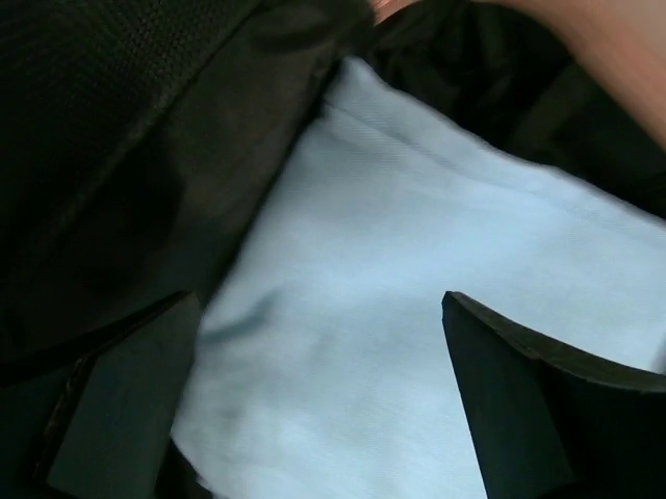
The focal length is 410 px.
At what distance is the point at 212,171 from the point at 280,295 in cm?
8.5

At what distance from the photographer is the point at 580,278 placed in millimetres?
253

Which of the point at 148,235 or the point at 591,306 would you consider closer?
the point at 148,235

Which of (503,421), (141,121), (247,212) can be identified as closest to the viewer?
(503,421)

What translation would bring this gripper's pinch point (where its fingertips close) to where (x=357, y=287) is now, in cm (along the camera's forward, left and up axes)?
(9.5, -1.9, -0.3)

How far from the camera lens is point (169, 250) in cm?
19.1

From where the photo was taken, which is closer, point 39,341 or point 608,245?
point 39,341

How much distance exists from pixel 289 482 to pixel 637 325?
23.6cm

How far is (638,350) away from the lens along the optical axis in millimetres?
257

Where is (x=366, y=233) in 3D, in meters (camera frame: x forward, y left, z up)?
(0.231, -0.017, 0.012)

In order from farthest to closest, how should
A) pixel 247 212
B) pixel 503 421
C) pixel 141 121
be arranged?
pixel 247 212, pixel 141 121, pixel 503 421

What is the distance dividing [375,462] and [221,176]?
0.186 metres

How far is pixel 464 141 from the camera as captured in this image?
0.215m

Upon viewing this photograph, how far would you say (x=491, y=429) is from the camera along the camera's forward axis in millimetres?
105

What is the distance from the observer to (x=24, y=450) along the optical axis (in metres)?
0.067

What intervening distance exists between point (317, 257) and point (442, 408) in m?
0.121

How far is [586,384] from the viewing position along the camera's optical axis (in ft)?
0.216

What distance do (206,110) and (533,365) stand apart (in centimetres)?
16.3

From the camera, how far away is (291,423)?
9.45 inches

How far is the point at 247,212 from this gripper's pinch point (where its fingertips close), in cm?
8.9

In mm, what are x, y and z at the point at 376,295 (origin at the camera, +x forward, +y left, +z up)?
(248, -24, -25)

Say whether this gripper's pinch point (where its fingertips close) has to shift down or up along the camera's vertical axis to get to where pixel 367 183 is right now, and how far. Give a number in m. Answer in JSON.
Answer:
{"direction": "up", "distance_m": 0.054}

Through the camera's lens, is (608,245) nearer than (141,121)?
No

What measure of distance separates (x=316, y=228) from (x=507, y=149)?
135mm

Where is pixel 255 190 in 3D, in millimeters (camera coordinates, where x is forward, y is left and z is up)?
(213, 42, 34)

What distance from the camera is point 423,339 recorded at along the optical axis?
252mm

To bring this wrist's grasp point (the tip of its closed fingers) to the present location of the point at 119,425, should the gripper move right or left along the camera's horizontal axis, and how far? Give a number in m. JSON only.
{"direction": "left", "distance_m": 0.046}
